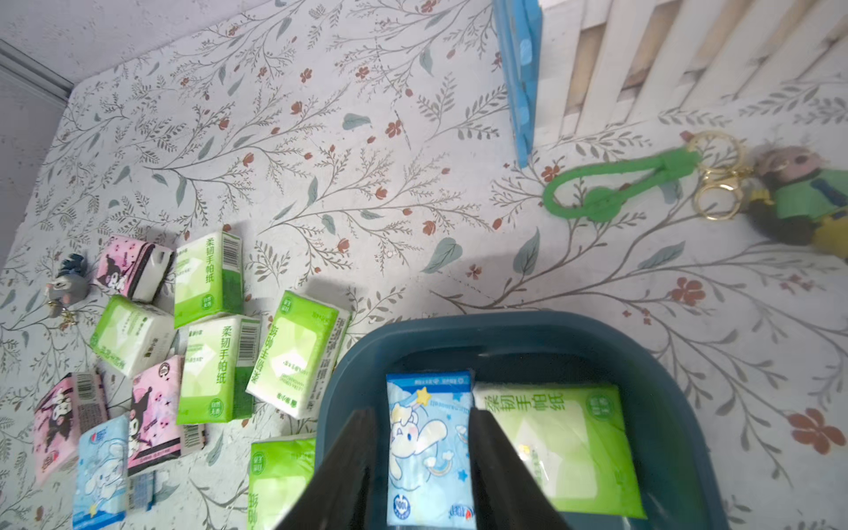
Should a hand pushing the green pack located at column 207, row 284 toward the gripper rest on its left side, camera's view? yes
Which way would a fan aimed from the light blue pack located at column 431, row 499 at the pink pack located at column 163, row 440 push the air, right or left as seen by the camera? left
Which side edge of the frame is the green pack located at column 207, row 284 closest to: right or left? left
Applying a synthetic depth-of-field filter focused right near the lens, which would lose more detail, the green pack located at column 207, row 284 or the light blue pack located at column 431, row 499? the green pack
In the image, which direction should the pink pack located at column 163, row 440 be nudged to increase its distance from the light blue pack located at column 431, row 499, left or right? left
Scanning the photo from top to bottom, do you reach the green pack located at column 207, row 284 before the light blue pack located at column 431, row 499? yes
